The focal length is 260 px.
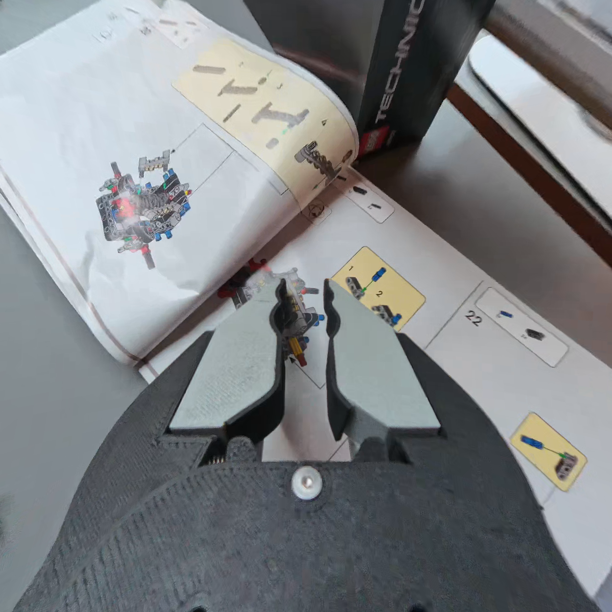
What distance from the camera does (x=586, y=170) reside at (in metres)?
0.19

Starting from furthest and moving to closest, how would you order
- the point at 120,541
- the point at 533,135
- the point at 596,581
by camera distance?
the point at 533,135 → the point at 596,581 → the point at 120,541

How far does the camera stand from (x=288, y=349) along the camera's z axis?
15.1 cm

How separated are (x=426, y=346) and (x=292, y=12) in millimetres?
235

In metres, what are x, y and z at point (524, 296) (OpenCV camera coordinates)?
(0.142, -0.006, 0.167)

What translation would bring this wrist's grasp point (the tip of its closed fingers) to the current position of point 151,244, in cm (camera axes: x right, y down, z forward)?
(-9.5, -2.4, 0.6)

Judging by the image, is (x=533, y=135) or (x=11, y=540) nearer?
(x=11, y=540)

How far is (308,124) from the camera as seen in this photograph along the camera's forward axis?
0.15 meters

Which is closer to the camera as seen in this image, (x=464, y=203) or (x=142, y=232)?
(x=142, y=232)

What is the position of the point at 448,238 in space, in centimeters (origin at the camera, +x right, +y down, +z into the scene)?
(9.8, -4.7, 17.6)

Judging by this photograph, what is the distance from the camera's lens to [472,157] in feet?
0.64

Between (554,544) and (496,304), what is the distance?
0.469 feet

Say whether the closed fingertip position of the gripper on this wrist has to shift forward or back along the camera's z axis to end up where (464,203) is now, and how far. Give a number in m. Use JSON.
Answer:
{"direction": "forward", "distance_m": 0.031}

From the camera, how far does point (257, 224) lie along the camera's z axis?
0.521ft

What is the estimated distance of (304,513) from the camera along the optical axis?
0.05 meters

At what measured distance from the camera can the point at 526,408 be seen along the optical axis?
5.72 inches

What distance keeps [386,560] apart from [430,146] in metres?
0.24

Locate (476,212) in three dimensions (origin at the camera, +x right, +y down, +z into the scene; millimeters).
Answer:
(121, -67, 182)

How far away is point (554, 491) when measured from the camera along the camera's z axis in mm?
135

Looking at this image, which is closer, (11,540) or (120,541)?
(120,541)

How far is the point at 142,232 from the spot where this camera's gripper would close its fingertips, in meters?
0.11

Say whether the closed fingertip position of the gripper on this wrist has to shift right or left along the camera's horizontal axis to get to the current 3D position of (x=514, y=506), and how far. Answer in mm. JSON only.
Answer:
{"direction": "right", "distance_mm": 41}

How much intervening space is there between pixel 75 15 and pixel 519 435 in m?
0.46

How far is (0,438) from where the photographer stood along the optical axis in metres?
0.14

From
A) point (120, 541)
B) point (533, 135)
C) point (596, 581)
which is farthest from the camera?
point (533, 135)

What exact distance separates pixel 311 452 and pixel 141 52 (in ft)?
1.07

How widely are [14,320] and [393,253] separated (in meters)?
0.24
